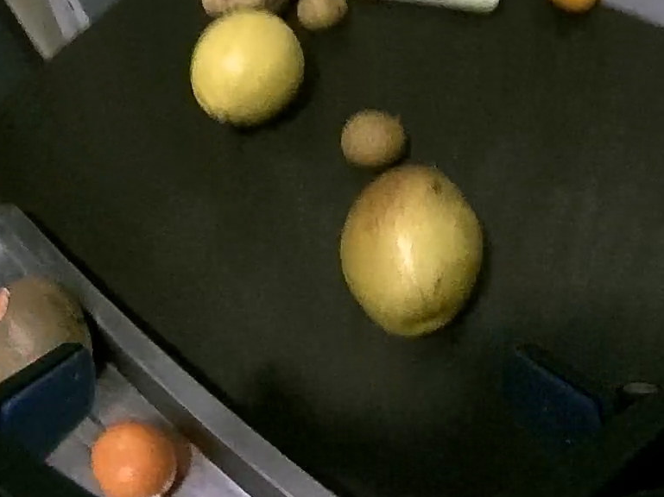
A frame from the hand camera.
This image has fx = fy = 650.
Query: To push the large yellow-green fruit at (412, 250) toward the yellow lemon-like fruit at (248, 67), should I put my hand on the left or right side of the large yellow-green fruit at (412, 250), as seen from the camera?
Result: Right.
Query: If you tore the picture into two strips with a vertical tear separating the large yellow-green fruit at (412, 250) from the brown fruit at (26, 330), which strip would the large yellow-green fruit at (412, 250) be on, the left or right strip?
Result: Right.
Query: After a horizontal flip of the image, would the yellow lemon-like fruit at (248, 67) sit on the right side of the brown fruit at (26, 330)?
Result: No.
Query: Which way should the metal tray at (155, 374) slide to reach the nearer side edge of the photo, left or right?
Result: Left.
